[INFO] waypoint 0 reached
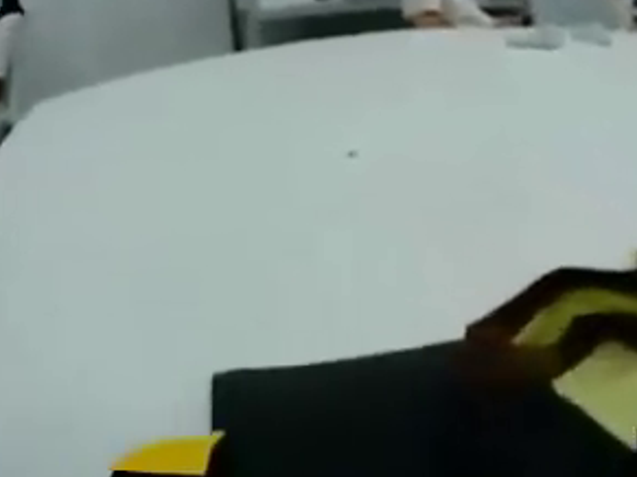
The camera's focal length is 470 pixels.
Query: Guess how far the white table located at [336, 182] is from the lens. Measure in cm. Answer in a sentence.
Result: Relative to the camera, the white table located at [336, 182] sits at a depth of 40.3 cm.
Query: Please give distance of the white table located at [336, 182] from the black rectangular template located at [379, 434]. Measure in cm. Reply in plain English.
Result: Straight-line distance, the white table located at [336, 182] to the black rectangular template located at [379, 434]: 25.0 cm.
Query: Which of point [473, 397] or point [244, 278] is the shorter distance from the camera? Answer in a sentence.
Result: From the camera's viewpoint, the closer of point [473, 397] and point [244, 278] is point [473, 397].
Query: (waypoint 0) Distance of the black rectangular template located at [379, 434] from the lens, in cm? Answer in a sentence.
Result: The black rectangular template located at [379, 434] appears at a camera distance of 19.4 cm.
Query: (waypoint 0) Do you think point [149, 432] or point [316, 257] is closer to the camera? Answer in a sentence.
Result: From the camera's viewpoint, the closer of point [149, 432] and point [316, 257] is point [149, 432].
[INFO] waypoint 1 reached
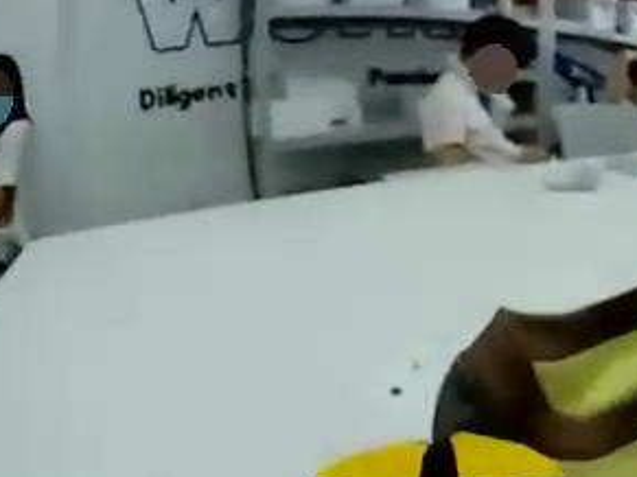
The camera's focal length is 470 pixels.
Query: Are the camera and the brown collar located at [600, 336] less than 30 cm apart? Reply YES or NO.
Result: YES
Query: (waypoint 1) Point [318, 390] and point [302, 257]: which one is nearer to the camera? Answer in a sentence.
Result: Of the two, point [318, 390] and point [302, 257], the one nearest the camera is point [318, 390].
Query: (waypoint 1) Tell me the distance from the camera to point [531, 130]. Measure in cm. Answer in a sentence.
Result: The distance between the lens and point [531, 130] is 222.1 cm.
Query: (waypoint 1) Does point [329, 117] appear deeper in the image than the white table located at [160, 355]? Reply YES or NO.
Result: YES
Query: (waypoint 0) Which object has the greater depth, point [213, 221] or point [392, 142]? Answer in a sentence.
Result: When point [213, 221] and point [392, 142] are compared by camera distance, the farther is point [392, 142].
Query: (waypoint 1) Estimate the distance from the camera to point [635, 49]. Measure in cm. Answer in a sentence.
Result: Measured from the camera, point [635, 49] is 251.2 cm away.
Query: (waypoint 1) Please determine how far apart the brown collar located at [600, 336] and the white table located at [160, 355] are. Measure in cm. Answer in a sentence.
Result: The real-world distance between the brown collar located at [600, 336] and the white table located at [160, 355] is approximately 38.9 cm.
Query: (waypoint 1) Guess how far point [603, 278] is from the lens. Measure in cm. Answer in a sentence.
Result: The depth of point [603, 278] is 46.4 cm.
